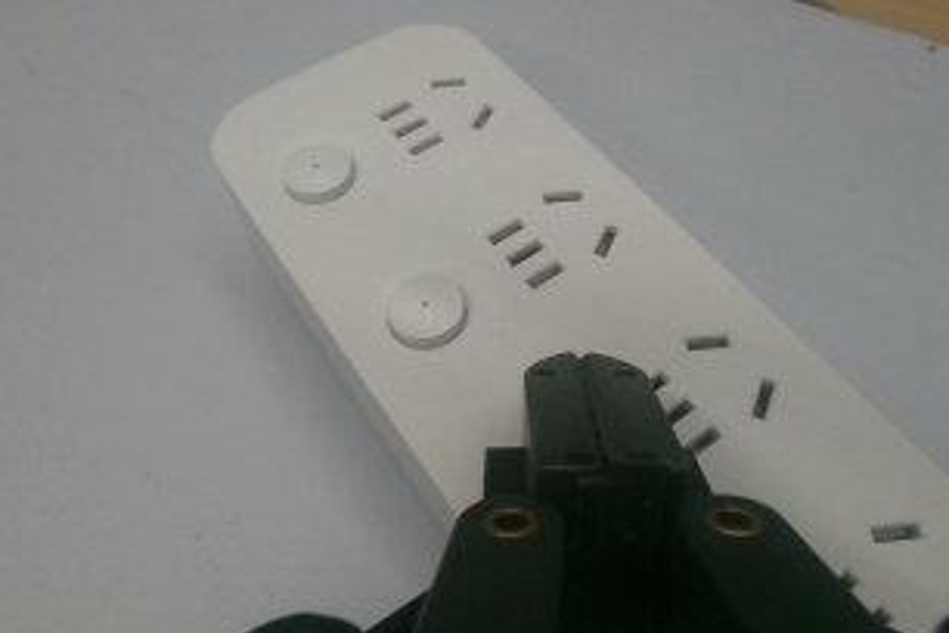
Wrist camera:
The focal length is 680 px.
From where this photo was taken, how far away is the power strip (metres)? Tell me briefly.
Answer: Measured from the camera, the power strip is 0.13 meters away.
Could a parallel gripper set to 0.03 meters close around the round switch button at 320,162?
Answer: yes
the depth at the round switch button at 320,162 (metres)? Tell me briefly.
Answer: The z-distance from the camera to the round switch button at 320,162 is 0.14 meters.
